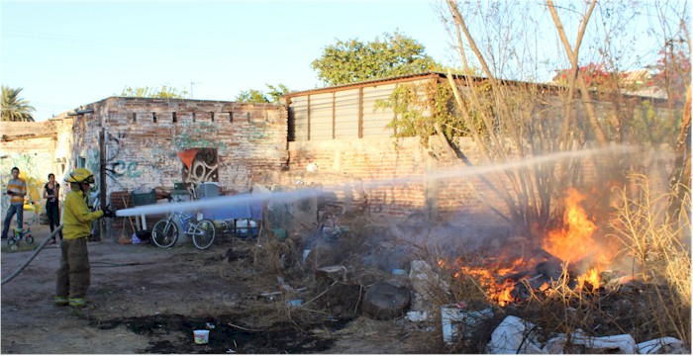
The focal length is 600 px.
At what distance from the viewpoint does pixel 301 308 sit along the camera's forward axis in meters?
7.78

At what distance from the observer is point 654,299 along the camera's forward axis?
226 inches

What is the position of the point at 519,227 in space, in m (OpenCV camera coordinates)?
(3.03, 0.88, 10.53)

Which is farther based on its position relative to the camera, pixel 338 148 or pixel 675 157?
pixel 338 148

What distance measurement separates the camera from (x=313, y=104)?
1689 cm

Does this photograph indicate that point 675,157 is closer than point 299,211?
Yes

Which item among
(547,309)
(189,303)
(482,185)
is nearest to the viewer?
(547,309)

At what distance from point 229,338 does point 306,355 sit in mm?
1111

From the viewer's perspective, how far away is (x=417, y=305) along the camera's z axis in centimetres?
738

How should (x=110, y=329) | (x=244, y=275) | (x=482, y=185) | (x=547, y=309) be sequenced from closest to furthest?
(x=547, y=309)
(x=110, y=329)
(x=244, y=275)
(x=482, y=185)

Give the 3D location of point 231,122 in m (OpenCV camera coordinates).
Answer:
(-3.21, -1.56, 16.70)

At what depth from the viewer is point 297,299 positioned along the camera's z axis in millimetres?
8406

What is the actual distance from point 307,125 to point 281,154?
3.83ft

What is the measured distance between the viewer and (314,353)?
6176 millimetres

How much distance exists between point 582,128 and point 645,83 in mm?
1532

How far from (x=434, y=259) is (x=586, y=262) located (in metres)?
2.87

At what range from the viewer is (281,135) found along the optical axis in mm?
17422

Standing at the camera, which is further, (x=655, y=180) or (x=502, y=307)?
(x=655, y=180)

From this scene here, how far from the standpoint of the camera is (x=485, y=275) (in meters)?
7.89

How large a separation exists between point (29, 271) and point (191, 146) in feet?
20.4

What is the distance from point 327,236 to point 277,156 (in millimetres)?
7001

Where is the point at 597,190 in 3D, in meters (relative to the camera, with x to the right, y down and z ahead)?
(4.24, 0.21, 10.12)

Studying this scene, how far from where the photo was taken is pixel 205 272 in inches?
421
